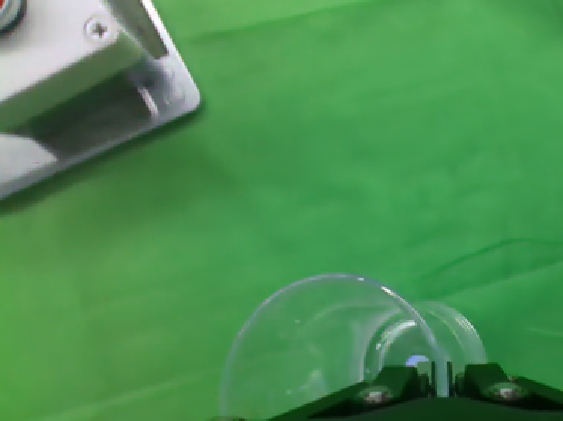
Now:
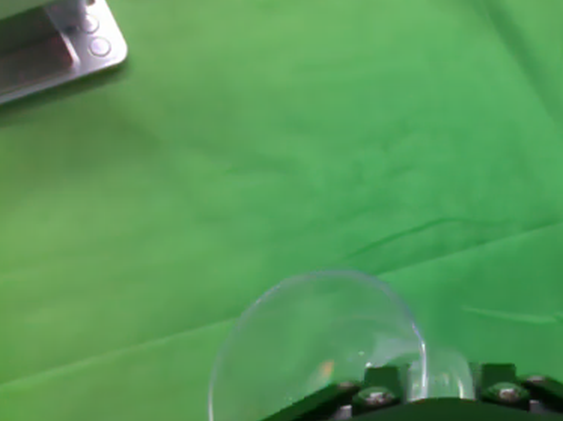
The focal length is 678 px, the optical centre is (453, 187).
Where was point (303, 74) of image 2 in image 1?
[367, 102]
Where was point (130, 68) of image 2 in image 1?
[207, 110]
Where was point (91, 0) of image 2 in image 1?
[163, 52]
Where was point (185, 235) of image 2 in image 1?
[262, 265]
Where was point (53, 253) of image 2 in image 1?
[148, 286]
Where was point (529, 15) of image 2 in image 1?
out of view
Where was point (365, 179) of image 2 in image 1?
[430, 203]
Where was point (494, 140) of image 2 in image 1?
out of view
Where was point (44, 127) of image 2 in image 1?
[133, 171]
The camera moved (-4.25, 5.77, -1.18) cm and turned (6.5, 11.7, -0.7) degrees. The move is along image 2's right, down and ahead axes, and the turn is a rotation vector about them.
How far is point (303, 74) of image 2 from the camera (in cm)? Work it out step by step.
Same point in image 1: (367, 102)
Lens distortion: small
With the camera's turn undone = (367, 102) rotated by (-6.5, -11.7, 0.7) degrees = (222, 175)
Disparity in y = 175 - 74 = 101 px
Pixels from centre = 175 - 187 = -12 px
Depth = (focal length * move down - pixels from centre * move ahead) / disparity = (678 * 5.77 - (-12) * (-1.18)) / 101 = (3912.06 - 14.16) / 101 = 3897.9 / 101 = 38.6 cm
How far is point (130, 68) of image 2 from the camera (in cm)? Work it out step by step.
Same point in image 1: (207, 110)
Lens distortion: small
With the camera's turn undone = (207, 110) rotated by (-6.5, -11.7, 0.7) degrees = (38, 179)
Disparity in y = 179 - 68 = 111 px
Pixels from centre = 179 - 187 = -8 px
Depth = (focal length * move down - pixels from centre * move ahead) / disparity = (678 * 5.77 - (-8) * (-1.18)) / 111 = (3912.06 - 9.44) / 111 = 3902.62 / 111 = 35.2 cm
